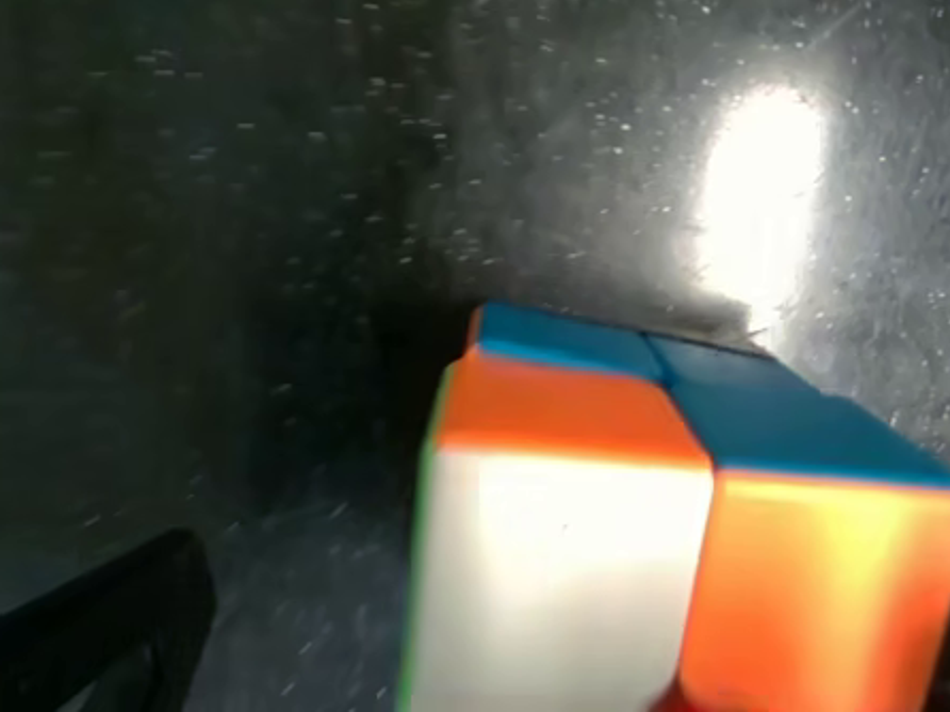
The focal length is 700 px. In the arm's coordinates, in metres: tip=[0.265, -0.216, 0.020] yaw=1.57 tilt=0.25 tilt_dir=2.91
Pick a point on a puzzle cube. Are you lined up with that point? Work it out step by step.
Puzzle cube: pixel (697, 521)
Spot straight below the gripper: (545, 549)
Error right in the picture: about 0.013 m
Error up in the picture: about 0.020 m
Picture right, in the arm's axes = (cos(yaw), sin(yaw)) = (cos(1.57), sin(1.57)) = (0.001, 1.000)
Picture up, in the arm's axes = (-sin(yaw), cos(yaw)) = (-1.000, 0.001)
Move = error right * picture right + error up * picture up = 0.013 * (0.001, 1.000) + 0.020 * (-1.000, 0.001) = (-0.020, 0.013) m
Goal = tip + move = (0.265, -0.216) + (-0.020, 0.013) = (0.245, -0.203) m
Distance to move = sqrt((-0.020)^2 + 0.013^2) = 0.024 m
Lined up (within 0.02 m)? 0.024 >= 0.02, so no
